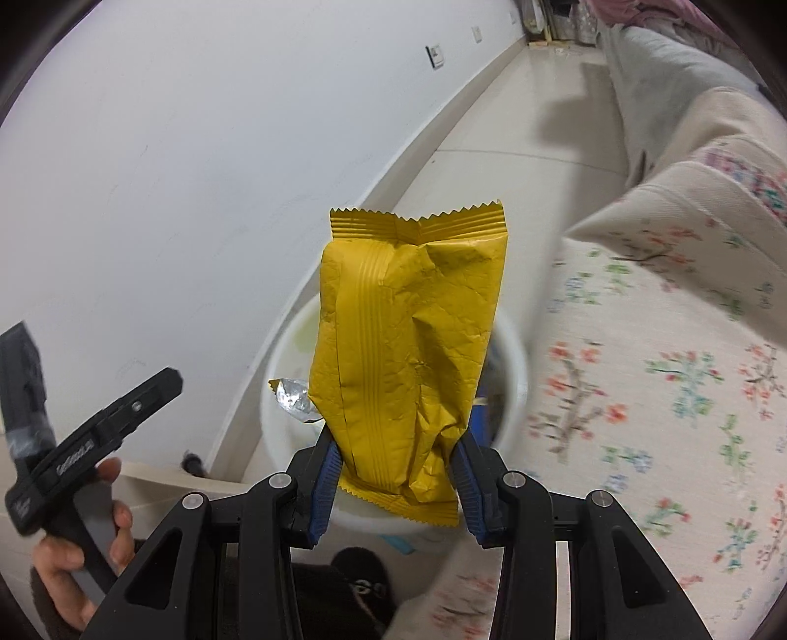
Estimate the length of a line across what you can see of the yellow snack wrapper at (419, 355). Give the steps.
Physical span ≈ 5.0 cm
Edge pixels: (317, 337), (481, 366)
Span in pixels = √((481 − 317)² + (366 − 337)²) = 167 px
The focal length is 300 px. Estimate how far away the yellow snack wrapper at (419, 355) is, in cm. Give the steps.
Distance = focal length × physical span / span in pixels = 300 × 5.0 / 167 = 9.0 cm
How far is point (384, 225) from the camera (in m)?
0.085
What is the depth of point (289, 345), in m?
0.231
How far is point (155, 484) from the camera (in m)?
0.292
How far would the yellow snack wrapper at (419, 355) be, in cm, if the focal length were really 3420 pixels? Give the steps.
Distance = focal length × physical span / span in pixels = 3420 × 5.0 / 167 = 102.4 cm
